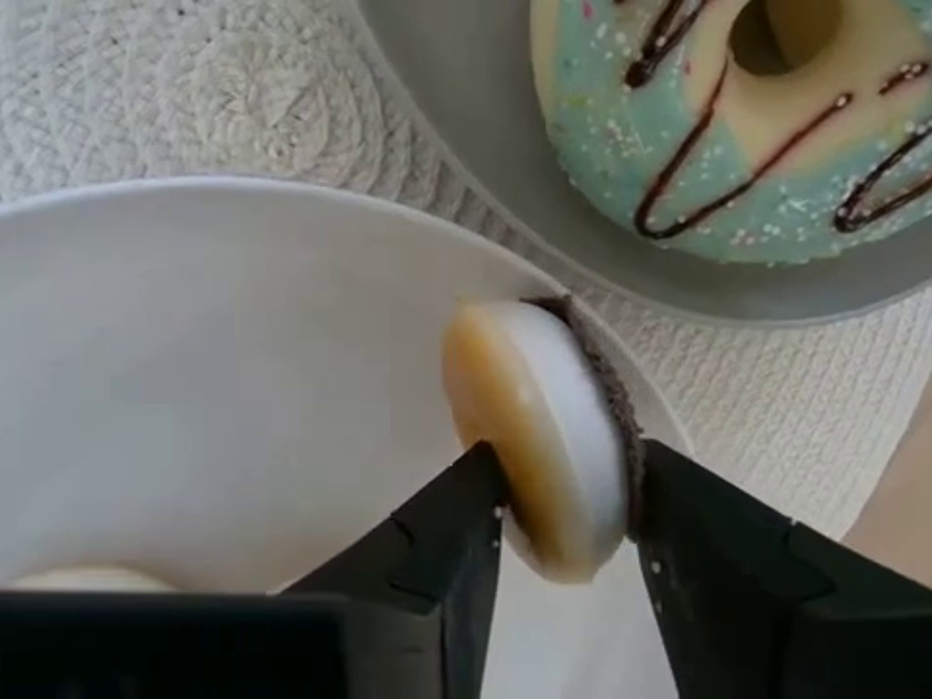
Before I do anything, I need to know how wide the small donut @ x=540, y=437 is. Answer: 1.8 centimeters.
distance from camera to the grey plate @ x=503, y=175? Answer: 11.6 centimeters.
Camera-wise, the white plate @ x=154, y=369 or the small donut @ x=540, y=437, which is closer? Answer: The small donut.
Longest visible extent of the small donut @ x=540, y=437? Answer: 4.3 centimeters.
